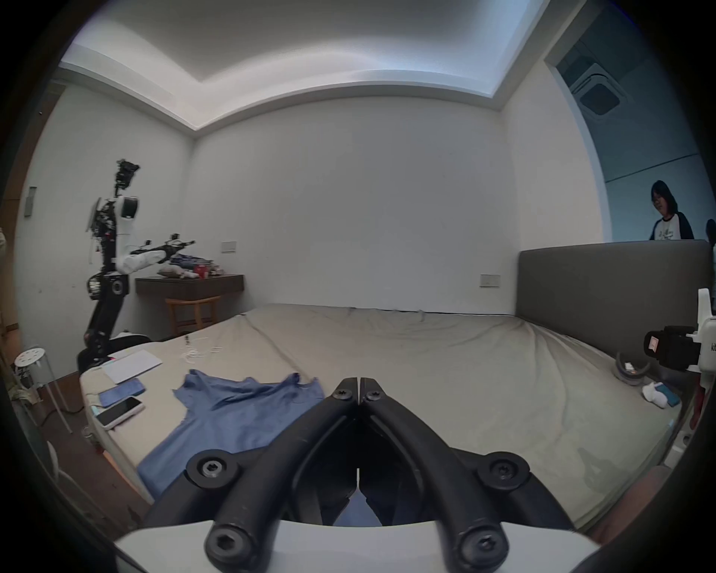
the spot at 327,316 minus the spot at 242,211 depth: -0.31 metres
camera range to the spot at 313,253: 1.56 metres
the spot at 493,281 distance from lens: 1.40 metres
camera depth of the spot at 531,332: 0.91 metres
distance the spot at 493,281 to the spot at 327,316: 1.23 metres
